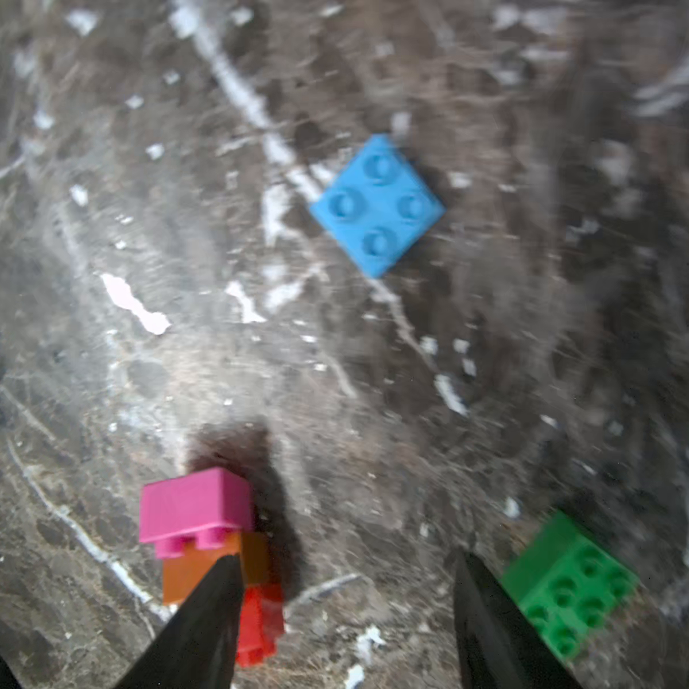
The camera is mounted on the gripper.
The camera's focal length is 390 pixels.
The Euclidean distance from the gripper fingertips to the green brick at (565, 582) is 0.119 m.
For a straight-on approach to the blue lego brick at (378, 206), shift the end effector 0.012 m to the right and 0.071 m up.
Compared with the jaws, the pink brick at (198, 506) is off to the left.
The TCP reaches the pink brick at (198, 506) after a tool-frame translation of 0.052 m to the left, 0.020 m down and 0.039 m forward.
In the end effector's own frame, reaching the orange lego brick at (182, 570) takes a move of 0.060 m to the left, 0.044 m down and 0.032 m forward.
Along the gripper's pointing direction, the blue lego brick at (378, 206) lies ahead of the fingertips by 0.077 m.
